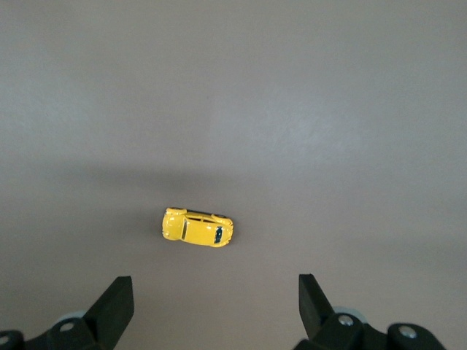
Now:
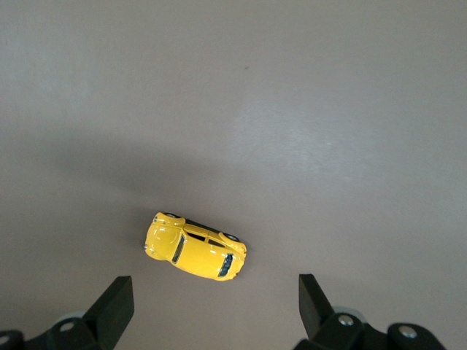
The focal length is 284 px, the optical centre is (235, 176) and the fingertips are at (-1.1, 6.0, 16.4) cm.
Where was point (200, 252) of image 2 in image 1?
[198, 228]
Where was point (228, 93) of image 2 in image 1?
[199, 117]
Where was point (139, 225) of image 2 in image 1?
[156, 219]
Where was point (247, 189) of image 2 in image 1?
[225, 181]
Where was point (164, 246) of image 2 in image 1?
[175, 229]
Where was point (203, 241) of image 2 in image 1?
[200, 221]
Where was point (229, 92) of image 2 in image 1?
[199, 116]
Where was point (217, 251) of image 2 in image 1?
[211, 227]
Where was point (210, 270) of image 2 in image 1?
[208, 239]
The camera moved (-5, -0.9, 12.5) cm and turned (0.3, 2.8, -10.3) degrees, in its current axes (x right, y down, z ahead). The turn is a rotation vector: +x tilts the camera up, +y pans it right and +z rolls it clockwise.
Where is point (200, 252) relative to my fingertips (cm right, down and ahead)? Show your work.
Match in image 1: (198, 228)
Lens distortion: small
With the camera's turn undone = (198, 228) rotated by (-0.3, -2.8, 10.3) degrees = (175, 221)
Disparity in y = 221 - 252 = -31 px
Pixels from centre = 221 - 176 = 45 px
Depth = (focal length * move down - pixels from centre * move ahead) / disparity = (284 * (-0.9) - 45 * 12.5) / (-31) = (-255.6 - 562.5) / (-31) = -818.1 / (-31) = 26.4 cm
Right of the camera = (x - centre x) * depth / focal length = (200 - 235) * 26.4 / 284 = -3.3 cm
Down from the camera = (y - centre y) * depth / focal length = (252 - 176) * 26.4 / 284 = 7.1 cm
Offset = (right, down, depth) - fingertips = (-3.3, 7.1, 26.4) - (-1.1, 6.0, 16.4) = (-2.2, 1.1, 10.0) cm
Between the fingers? no
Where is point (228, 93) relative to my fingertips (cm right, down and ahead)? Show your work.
Match in image 1: (199, 117)
Lens distortion: small
With the camera's turn undone = (199, 117) rotated by (-0.3, -2.8, 10.3) degrees = (196, 111)
Disparity in x = 196 - 228 = -32 px
Pixels from centre = 196 - 235 = -39 px
Depth = (focal length * move right - pixels from centre * move ahead) / disparity = (284 * (-5) - (-39) * 12.5) / (-32) = (-1420 - (-487.5)) / (-32) = -932.5 / (-32) = 29.1 cm
Right of the camera = (x - centre x) * depth / focal length = (228 - 235) * 29.1 / 284 = -0.7 cm
Down from the camera = (y - centre y) * depth / focal length = (93 - 176) * 29.1 / 284 = -8.5 cm
Offset = (right, down, depth) - fingertips = (-0.7, -8.5, 29.1) - (-1.1, 6.0, 16.4) = (0.4, -14.5, 12.7) cm
Between the fingers? no
